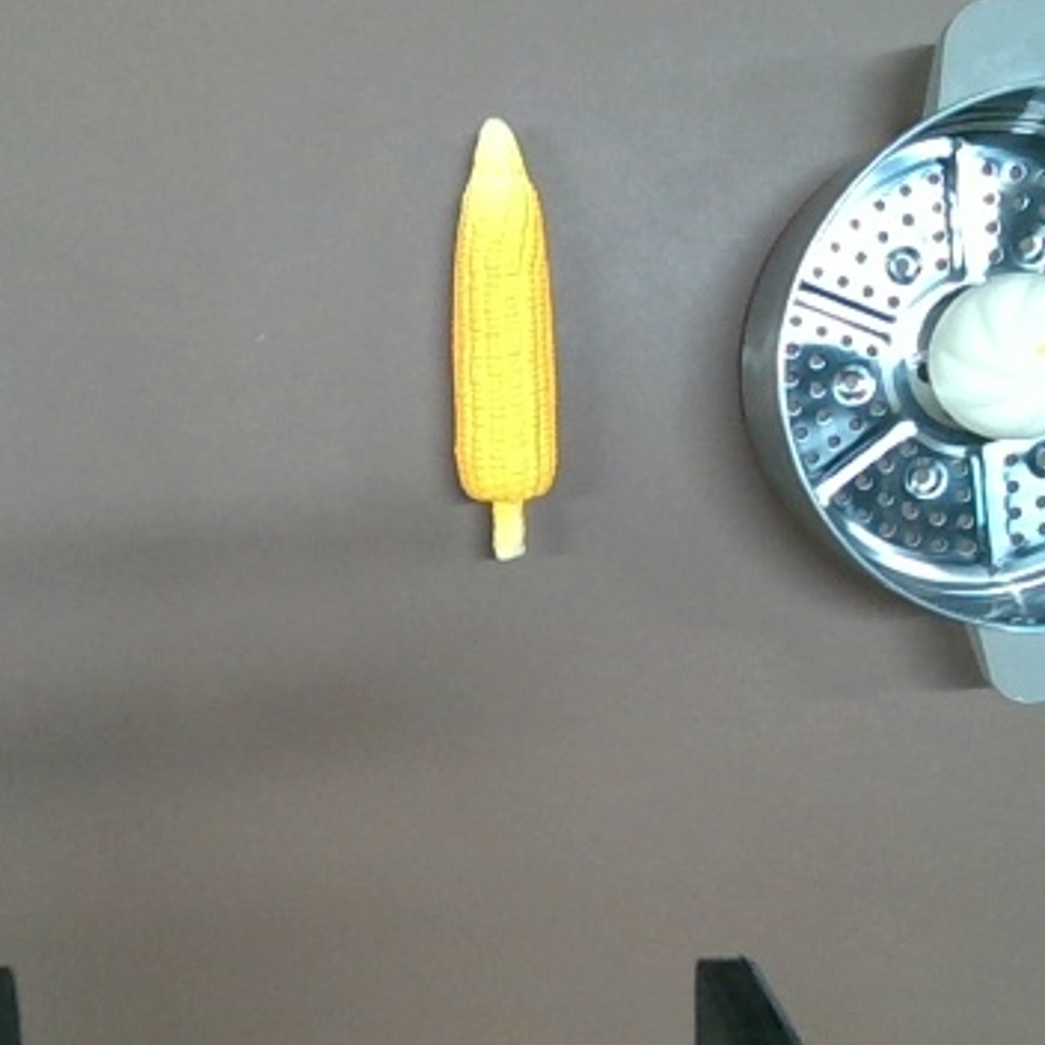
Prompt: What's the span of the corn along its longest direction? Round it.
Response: 8 inches

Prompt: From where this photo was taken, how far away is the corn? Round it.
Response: 21 inches

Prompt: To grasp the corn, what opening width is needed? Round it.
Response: 2 inches

